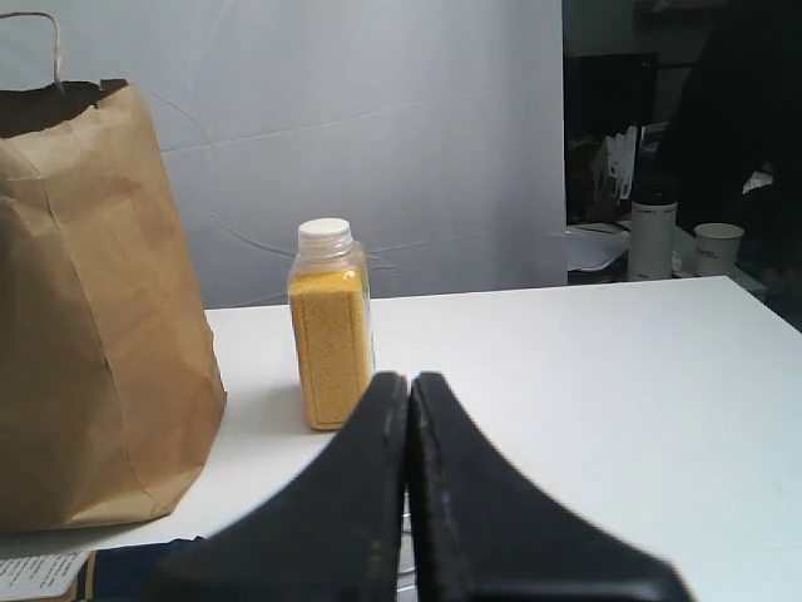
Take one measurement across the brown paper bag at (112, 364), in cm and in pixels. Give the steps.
Physical size: about 29.5 cm
Edge pixels: (112, 83), (112, 522)
Size in the image = 522 - 83 = 439 px
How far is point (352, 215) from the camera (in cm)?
92.7
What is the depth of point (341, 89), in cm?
85.7
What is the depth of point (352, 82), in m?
0.85
